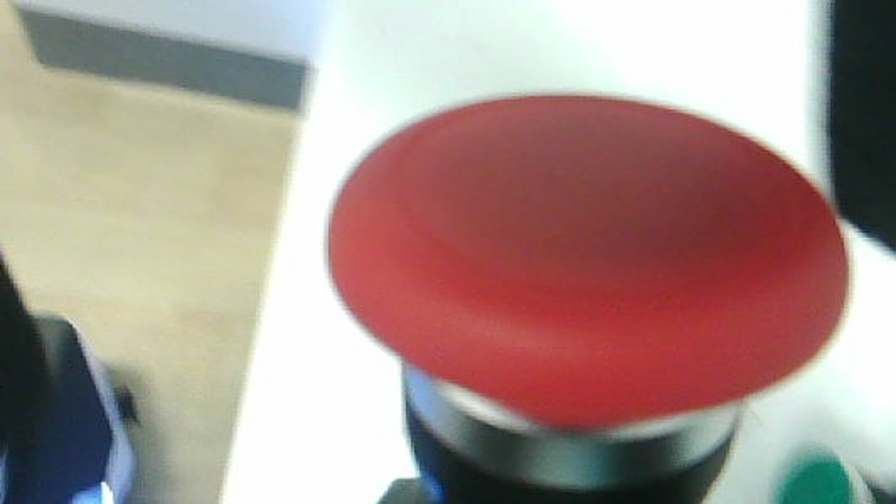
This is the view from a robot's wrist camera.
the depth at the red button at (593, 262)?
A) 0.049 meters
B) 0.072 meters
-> B
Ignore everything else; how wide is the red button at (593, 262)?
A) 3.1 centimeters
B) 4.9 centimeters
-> B
